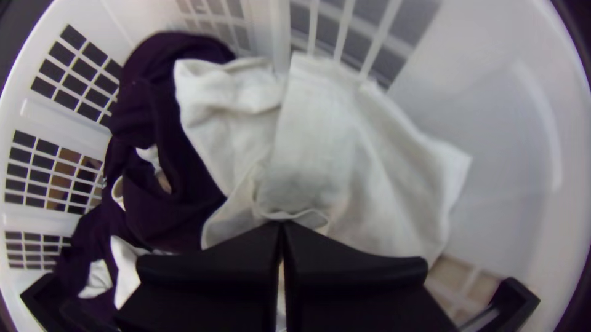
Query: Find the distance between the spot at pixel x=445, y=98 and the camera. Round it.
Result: 8 centimetres or so.
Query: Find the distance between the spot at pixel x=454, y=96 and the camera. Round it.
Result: 7 centimetres or so.
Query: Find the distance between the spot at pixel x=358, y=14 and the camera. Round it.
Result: 8 centimetres or so.
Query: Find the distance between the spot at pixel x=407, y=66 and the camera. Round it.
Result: 8 centimetres or so.
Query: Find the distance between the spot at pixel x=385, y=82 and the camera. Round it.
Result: 10 centimetres or so.
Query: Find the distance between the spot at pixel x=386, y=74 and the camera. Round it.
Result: 9 centimetres or so.
